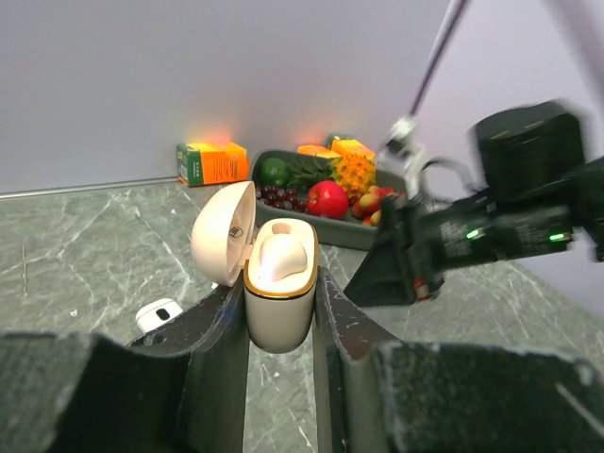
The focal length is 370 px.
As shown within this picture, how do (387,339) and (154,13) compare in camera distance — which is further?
(154,13)

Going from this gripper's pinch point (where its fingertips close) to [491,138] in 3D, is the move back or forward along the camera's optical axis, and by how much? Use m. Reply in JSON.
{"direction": "forward", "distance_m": 0.116}

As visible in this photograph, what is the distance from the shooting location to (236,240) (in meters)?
0.12

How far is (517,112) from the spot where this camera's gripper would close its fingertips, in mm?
233

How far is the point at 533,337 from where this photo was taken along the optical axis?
0.58 m

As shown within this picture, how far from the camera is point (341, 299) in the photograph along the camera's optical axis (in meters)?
0.10

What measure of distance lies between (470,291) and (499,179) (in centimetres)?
42.6

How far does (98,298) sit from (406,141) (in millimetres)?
418

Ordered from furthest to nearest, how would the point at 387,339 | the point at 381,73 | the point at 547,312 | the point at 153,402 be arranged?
the point at 381,73 > the point at 547,312 > the point at 387,339 > the point at 153,402

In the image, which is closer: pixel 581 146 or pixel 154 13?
pixel 581 146

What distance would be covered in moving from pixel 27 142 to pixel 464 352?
29.19 inches

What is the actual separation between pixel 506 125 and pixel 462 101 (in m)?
0.67

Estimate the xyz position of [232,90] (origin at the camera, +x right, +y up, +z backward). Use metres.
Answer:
(-0.136, 0.277, -0.736)

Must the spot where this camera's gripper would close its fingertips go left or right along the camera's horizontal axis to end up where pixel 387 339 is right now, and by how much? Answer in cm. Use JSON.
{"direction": "right", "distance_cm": 2.4}

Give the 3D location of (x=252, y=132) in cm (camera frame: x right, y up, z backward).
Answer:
(-10.8, 21.4, -82.2)

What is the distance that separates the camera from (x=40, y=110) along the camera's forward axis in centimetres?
58.0

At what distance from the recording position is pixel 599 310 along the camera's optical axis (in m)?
0.70

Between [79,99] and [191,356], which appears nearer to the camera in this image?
[191,356]

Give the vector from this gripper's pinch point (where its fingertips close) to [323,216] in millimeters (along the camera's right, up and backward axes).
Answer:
(47, 40, -530)

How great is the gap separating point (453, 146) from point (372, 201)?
0.33 metres

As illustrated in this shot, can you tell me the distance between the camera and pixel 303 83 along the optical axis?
809mm

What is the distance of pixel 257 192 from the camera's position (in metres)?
0.68

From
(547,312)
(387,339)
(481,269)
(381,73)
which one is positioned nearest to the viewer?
(387,339)

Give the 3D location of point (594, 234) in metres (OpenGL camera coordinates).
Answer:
(0.217, -0.004, -0.271)

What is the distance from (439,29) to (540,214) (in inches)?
29.91

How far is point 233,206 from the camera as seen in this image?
111 mm

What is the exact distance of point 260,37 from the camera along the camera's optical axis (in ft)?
2.30
